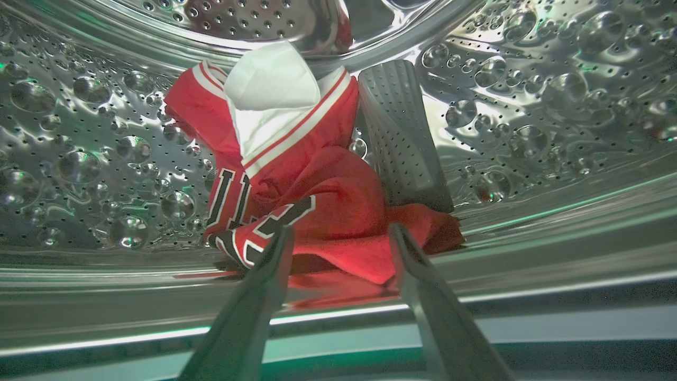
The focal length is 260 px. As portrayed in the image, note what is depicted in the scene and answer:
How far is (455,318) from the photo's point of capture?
6.3 cm

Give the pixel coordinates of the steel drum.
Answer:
[529, 106]

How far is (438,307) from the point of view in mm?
66

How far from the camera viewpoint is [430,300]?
69mm
